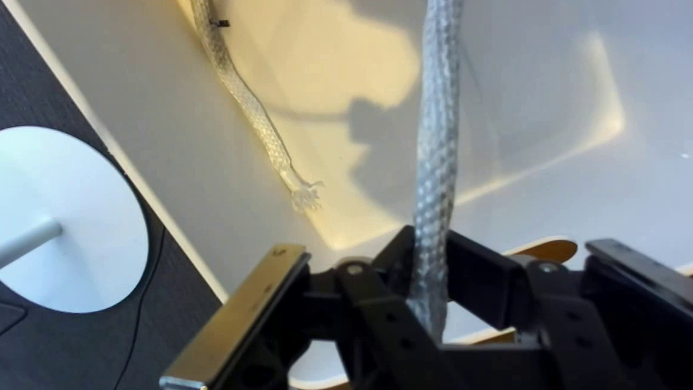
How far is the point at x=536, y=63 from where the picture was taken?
318mm.
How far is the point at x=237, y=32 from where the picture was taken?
346mm.
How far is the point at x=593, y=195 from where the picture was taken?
300mm.
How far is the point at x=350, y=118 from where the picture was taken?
356mm.
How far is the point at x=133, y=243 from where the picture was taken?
1267mm.
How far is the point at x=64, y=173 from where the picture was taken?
1227mm.
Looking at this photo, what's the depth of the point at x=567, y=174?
327mm.
